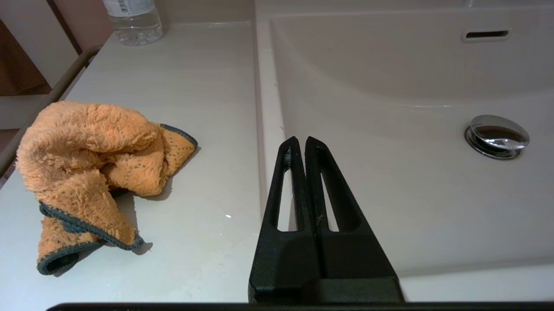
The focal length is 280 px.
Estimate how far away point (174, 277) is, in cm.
19.7
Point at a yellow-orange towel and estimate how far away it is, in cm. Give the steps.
Location: (91, 172)
Endpoints: (32, 192), (186, 161)
Size in the image = √((186 - 32)² + (192 - 161)²) = 157 px
Physical size ≈ 11.3 cm
Depth = focal length · physical size / size in the image = 280 · 11.3 / 157 = 20.2 cm
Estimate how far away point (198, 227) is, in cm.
22.1
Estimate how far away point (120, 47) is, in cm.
41.1
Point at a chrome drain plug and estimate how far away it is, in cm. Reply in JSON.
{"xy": [497, 135], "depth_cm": 35.5}
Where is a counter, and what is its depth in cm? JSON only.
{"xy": [204, 107], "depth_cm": 31.7}
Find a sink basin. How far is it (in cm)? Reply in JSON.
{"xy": [388, 86], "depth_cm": 39.3}
